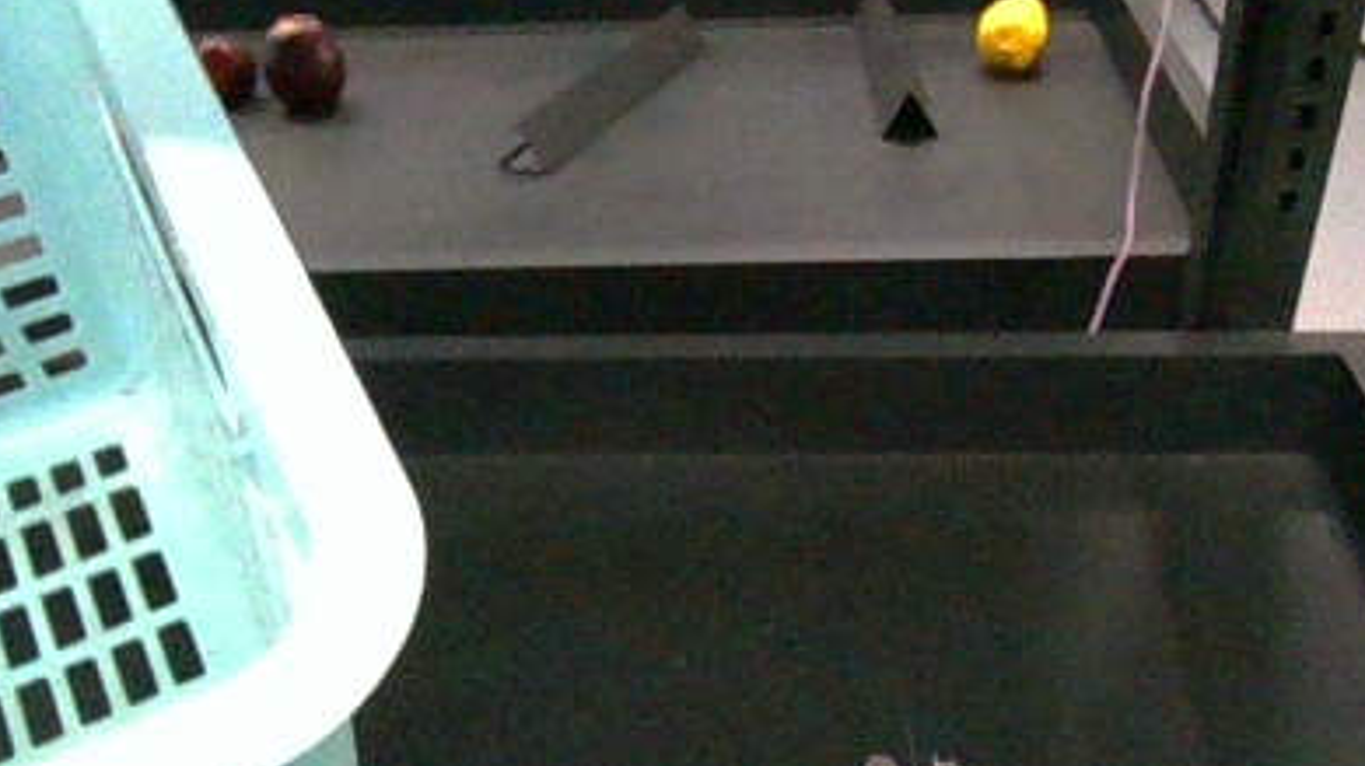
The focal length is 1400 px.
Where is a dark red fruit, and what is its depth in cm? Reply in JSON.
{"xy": [302, 64], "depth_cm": 129.8}
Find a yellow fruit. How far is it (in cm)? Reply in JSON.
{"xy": [1013, 29], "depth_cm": 133.9}
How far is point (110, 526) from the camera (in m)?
0.432
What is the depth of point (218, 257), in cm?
24.9
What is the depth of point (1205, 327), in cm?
85.6
